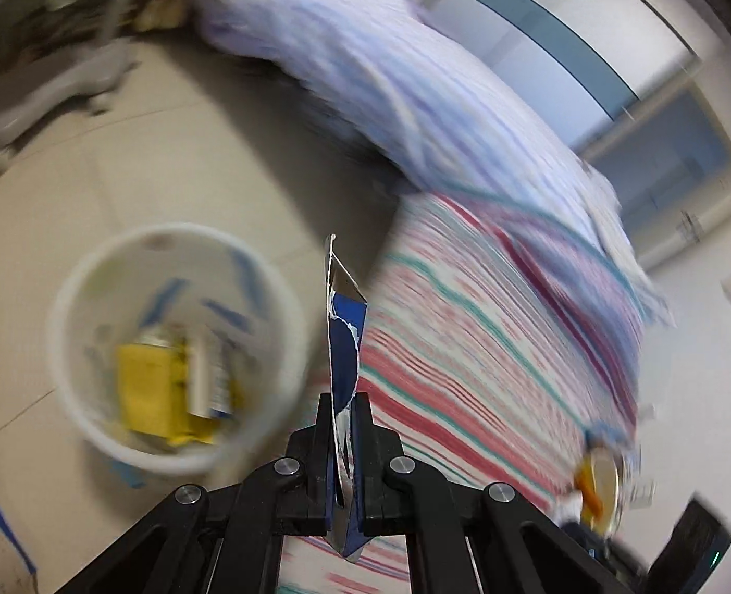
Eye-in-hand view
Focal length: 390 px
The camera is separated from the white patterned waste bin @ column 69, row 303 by 16.5 cm.
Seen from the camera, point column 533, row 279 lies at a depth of 47.3 cm.
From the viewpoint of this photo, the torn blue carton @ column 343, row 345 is 9.7 cm away.
